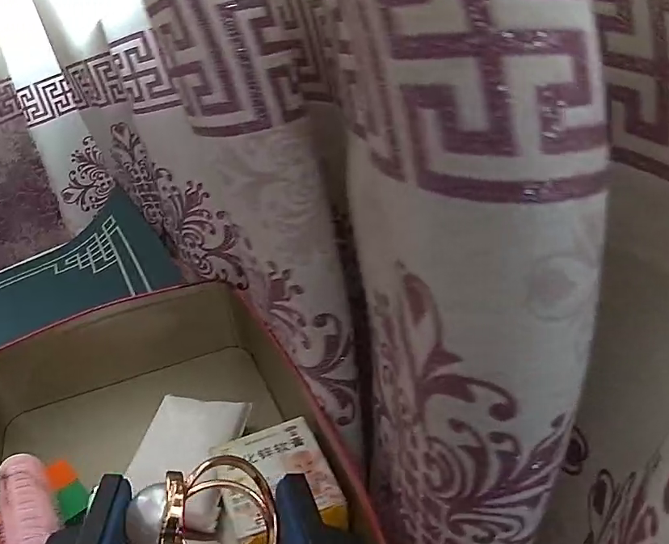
Input: What's the camera depth reading for the spot at (136, 463)? A rough figure will do.
Output: About 22 cm.
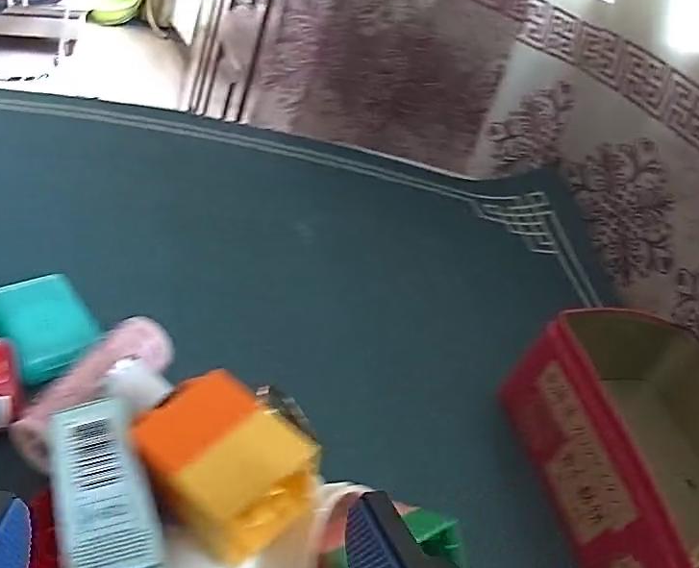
Input: What's the camera depth reading for the spot at (652, 122)? A rough figure will do.
Output: About 46 cm.
